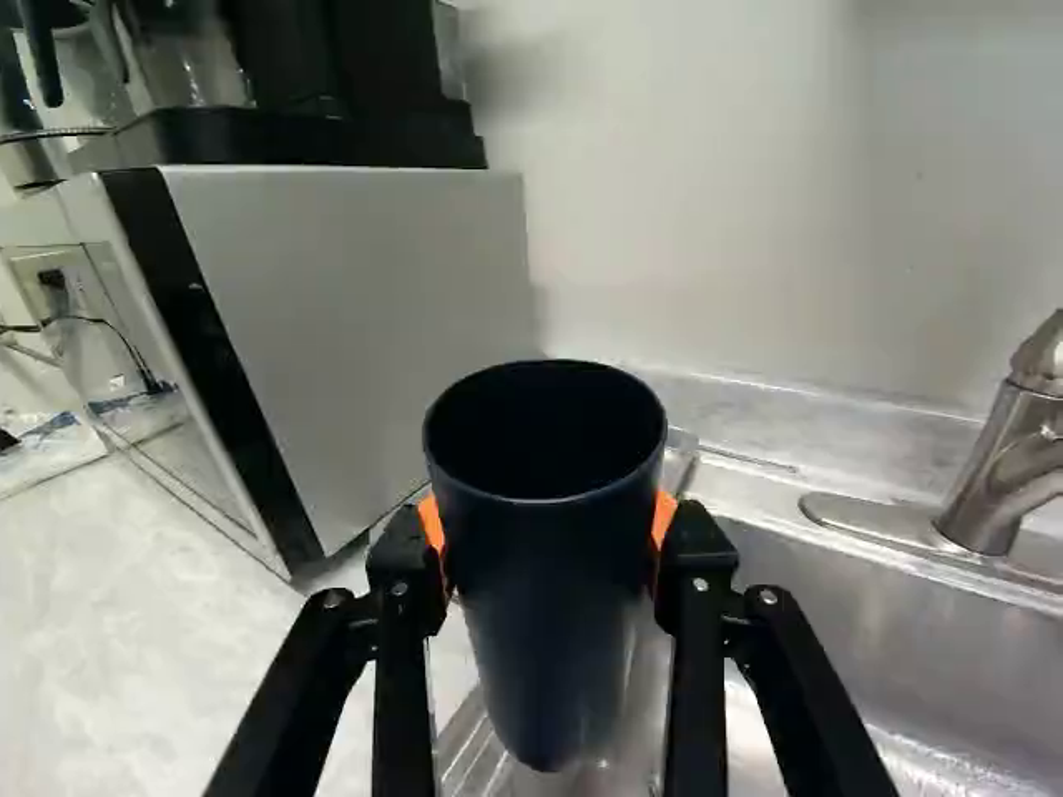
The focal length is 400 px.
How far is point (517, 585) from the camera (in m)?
0.110
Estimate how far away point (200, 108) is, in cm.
23.5
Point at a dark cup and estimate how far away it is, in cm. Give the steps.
Location: (543, 449)
Edge pixels: (500, 737), (555, 361)
Apparent size = sqrt((555 - 500)^2 + (737 - 361)^2) = 380 px
Physical size: about 16.2 cm
Distance = focal length * physical size / apparent size = 400 * 16.2 / 380 = 17.1 cm
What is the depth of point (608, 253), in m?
0.508
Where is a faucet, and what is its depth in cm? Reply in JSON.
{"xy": [975, 507], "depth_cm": 32.0}
